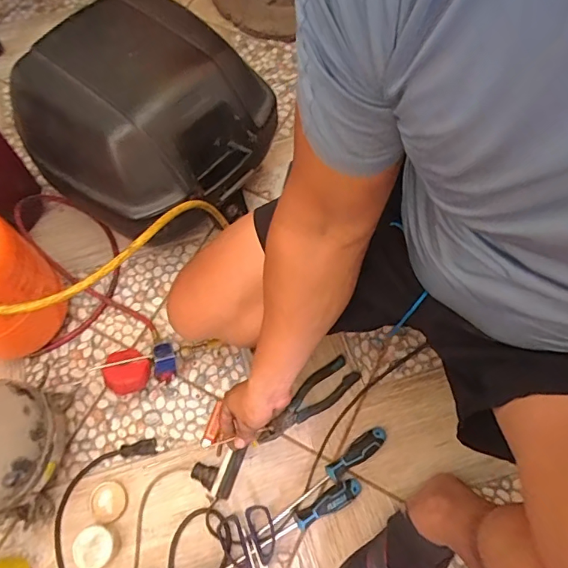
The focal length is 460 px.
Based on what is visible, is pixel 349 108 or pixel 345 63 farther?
pixel 349 108

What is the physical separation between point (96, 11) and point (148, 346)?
555mm

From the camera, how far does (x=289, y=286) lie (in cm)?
45.9

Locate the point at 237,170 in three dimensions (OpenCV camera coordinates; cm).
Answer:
(-8.0, -19.1, 77.0)

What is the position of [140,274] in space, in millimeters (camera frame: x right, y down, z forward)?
(-275, -18, 863)

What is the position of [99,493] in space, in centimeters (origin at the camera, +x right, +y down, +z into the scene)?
(-29.1, 33.0, 70.2)

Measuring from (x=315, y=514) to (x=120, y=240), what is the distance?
59.4cm

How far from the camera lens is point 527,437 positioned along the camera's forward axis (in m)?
0.409

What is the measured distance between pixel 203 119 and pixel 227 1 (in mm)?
676

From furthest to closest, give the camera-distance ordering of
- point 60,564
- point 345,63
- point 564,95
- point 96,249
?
point 96,249 > point 60,564 > point 345,63 > point 564,95

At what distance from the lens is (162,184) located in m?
0.711

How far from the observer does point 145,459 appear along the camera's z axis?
2.381 feet

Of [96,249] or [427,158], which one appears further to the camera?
[96,249]

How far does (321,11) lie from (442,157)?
10.4cm

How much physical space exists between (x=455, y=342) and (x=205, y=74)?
0.551m

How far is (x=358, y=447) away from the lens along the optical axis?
72.8cm

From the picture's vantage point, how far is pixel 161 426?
0.752 metres

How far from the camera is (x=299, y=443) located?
75.0 centimetres

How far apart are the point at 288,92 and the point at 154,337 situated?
652 millimetres

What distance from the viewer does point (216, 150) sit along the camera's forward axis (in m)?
0.771

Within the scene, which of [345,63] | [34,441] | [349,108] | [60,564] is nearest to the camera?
[345,63]

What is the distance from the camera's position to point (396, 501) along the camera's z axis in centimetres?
72.0

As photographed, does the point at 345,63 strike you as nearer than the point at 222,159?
Yes
